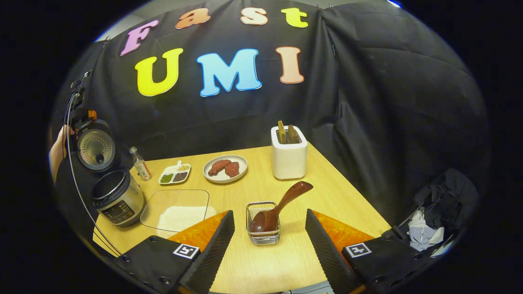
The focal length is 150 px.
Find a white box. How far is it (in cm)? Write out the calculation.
Position in the image: (290, 153)
Edge pixels: (272, 153), (306, 151)
Span in pixels = sqrt((306 - 272)^2 + (153 - 151)^2) = 34 px
Physical span: about 12.2 cm
Distance = focal length * physical span / span in pixels = 150 * 12.2 / 34 = 53.8 cm
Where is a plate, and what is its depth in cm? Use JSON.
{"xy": [222, 177], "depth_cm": 60.1}
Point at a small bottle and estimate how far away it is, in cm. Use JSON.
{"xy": [143, 172], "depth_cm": 53.6}
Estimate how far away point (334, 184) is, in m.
0.523
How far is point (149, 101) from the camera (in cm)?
62.8
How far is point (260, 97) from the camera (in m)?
0.860
